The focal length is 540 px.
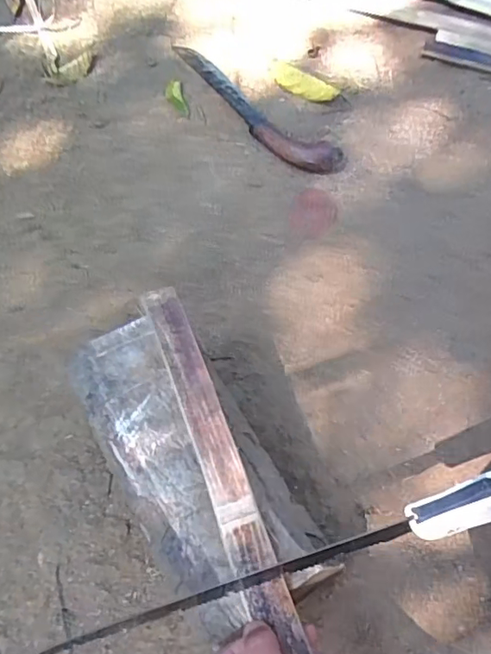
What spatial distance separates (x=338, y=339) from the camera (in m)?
0.67

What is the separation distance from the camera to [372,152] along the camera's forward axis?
34.31 inches

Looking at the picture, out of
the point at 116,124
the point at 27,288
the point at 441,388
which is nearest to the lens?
the point at 441,388

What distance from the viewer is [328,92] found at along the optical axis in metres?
0.91

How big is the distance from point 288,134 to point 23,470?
0.62 metres

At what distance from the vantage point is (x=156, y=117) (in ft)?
2.98

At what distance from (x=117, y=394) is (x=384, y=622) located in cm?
32.4

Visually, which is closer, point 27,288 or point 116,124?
point 27,288

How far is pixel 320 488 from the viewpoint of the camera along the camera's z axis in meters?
0.56

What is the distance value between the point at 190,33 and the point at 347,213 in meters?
0.54

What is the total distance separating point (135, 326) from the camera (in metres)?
0.52

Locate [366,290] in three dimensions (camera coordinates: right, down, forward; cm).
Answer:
(15.9, -4.4, 71.3)

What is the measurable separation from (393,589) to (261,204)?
52.8cm

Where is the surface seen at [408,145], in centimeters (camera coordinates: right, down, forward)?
(25.8, -28.0, 88.4)

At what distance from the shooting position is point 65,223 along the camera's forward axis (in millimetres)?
776

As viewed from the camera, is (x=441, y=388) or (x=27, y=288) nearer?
(x=441, y=388)

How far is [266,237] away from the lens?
2.491 ft

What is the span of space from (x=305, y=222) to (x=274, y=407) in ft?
0.96

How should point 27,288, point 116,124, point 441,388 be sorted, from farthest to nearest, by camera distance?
point 116,124 > point 27,288 > point 441,388

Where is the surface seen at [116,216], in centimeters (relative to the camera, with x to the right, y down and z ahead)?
(-17.8, -14.9, 77.8)

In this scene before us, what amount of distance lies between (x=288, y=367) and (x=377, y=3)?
0.81m

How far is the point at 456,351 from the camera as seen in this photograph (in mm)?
659
